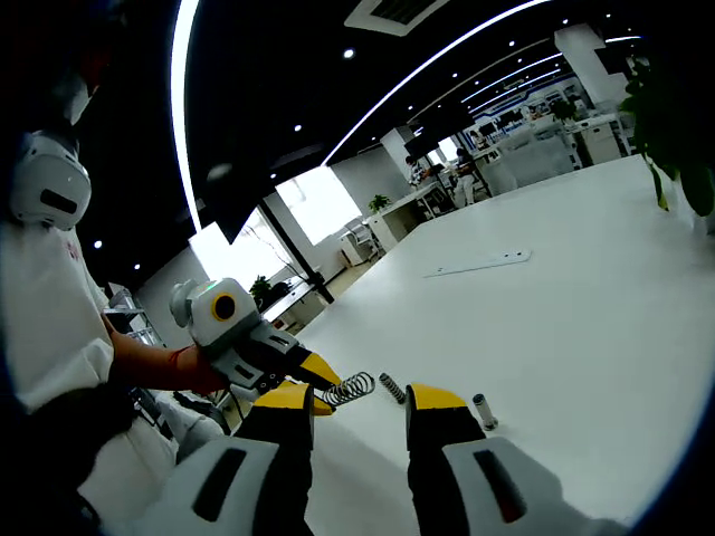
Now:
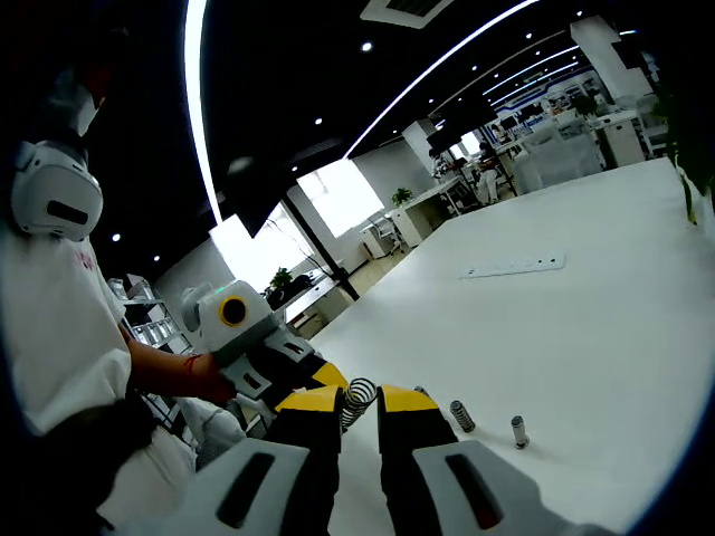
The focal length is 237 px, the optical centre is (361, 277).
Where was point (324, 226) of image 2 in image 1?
[302, 233]
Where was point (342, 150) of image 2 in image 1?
[320, 157]
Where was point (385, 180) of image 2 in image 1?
[363, 187]
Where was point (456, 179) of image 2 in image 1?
[433, 185]
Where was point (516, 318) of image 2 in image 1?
[484, 309]
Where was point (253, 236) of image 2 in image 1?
[231, 242]
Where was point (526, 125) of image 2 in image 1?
[505, 131]
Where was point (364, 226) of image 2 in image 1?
[342, 233]
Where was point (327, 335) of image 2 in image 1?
[305, 335]
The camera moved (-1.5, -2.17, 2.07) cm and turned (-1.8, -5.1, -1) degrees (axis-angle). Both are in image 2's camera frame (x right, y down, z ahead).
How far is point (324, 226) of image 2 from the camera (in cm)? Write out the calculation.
Match in image 1: (302, 233)
Lens distortion: small
Corrected for the turn = (302, 233) rotated by (1.8, 5.1, 1) degrees = (325, 225)
Parallax in x = 325 - 324 = 1 px, too small to triangulate
Depth ≈ 504.8 cm
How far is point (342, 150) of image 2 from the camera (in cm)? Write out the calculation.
Match in image 1: (320, 157)
Lens distortion: too large to triangulate
Depth ≈ 497.5 cm
